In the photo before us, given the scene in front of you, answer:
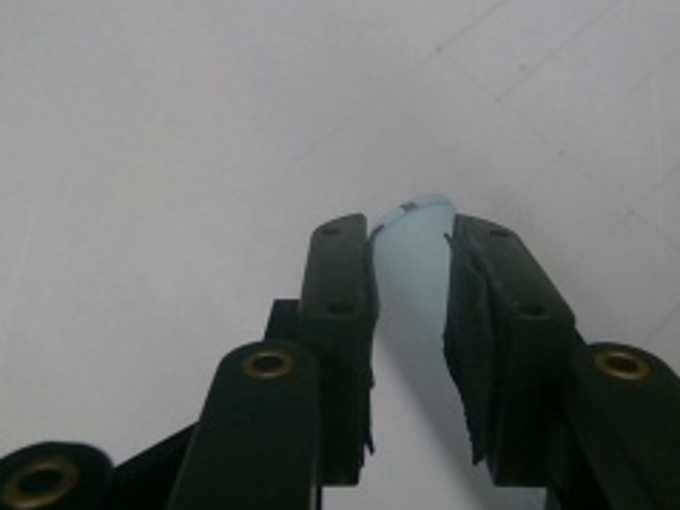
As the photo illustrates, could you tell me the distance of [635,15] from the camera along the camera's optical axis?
228 mm

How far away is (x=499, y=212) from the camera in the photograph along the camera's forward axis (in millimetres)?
203

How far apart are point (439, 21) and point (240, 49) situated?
76 millimetres

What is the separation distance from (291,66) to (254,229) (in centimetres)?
6.6

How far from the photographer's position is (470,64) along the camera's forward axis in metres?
0.23

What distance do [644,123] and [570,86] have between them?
2.8cm

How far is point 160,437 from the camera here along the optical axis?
0.18 meters

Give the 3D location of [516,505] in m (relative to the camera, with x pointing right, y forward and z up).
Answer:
(0.049, 0.169, -0.069)

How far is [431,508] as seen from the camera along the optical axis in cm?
17.0

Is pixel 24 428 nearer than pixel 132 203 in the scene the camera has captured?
Yes

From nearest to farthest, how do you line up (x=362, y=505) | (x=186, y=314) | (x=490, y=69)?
(x=362, y=505) → (x=186, y=314) → (x=490, y=69)

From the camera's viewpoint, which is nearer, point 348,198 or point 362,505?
point 362,505

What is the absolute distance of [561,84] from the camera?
0.719 feet

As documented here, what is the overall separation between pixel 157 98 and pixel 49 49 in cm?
5.1

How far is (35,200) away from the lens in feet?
0.71

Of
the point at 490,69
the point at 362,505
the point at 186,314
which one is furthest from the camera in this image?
the point at 490,69

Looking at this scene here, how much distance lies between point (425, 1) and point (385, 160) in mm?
72

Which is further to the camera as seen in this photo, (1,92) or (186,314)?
(1,92)

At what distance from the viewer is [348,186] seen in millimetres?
209

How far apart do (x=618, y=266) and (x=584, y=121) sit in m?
0.06

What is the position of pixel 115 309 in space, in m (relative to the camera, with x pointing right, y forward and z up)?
(-0.071, 0.199, -0.017)

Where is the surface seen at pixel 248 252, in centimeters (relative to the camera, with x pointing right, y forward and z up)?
(-2.9, 20.3, 0.1)

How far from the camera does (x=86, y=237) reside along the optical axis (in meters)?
0.21
